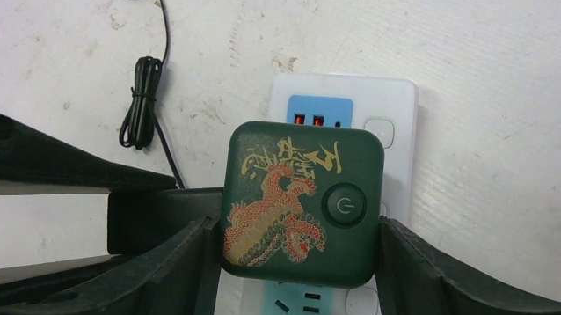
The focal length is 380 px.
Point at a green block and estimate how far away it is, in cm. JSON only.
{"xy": [303, 176], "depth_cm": 13.2}
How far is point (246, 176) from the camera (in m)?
0.134
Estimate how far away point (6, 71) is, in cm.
33.3
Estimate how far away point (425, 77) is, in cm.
22.3
